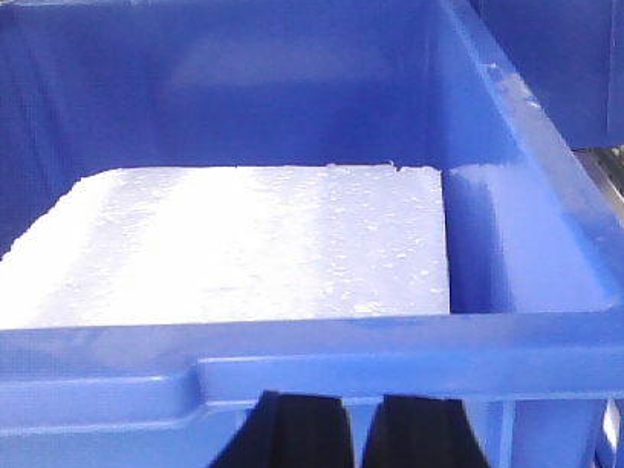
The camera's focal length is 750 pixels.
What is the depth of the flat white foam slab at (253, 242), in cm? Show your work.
Real size ≈ 23.6 cm
Opposite edges: (8, 251), (445, 235)
Apparent size = √((445 − 8)² + (251 − 235)²) = 437 px
Distance from the camera = focal length × real size / apparent size = 750 × 23.6 / 437 = 40.5 cm
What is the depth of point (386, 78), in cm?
58.5
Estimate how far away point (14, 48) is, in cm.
55.6
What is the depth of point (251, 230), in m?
0.428
